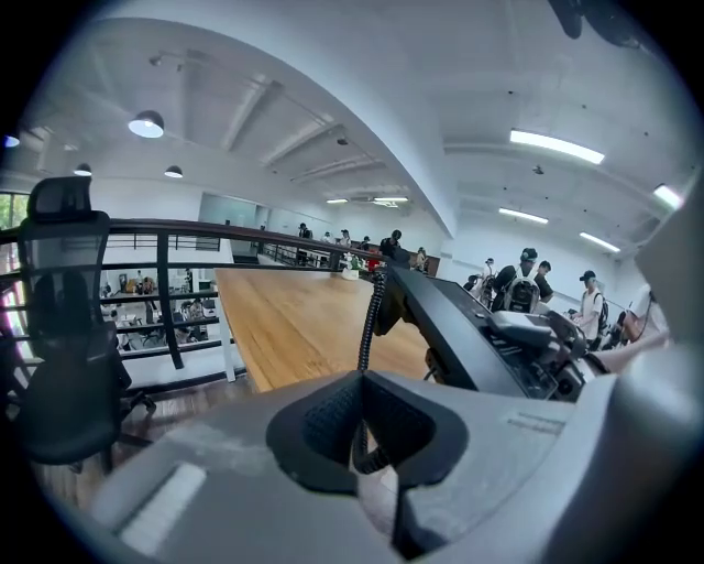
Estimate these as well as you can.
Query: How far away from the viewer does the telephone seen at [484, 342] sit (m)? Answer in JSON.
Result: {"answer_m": 0.118}
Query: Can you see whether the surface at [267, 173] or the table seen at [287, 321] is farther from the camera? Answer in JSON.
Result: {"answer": "surface at [267, 173]"}
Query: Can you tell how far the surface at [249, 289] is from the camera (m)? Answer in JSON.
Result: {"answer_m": 0.652}
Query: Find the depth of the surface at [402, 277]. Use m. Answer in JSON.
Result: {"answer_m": 0.182}
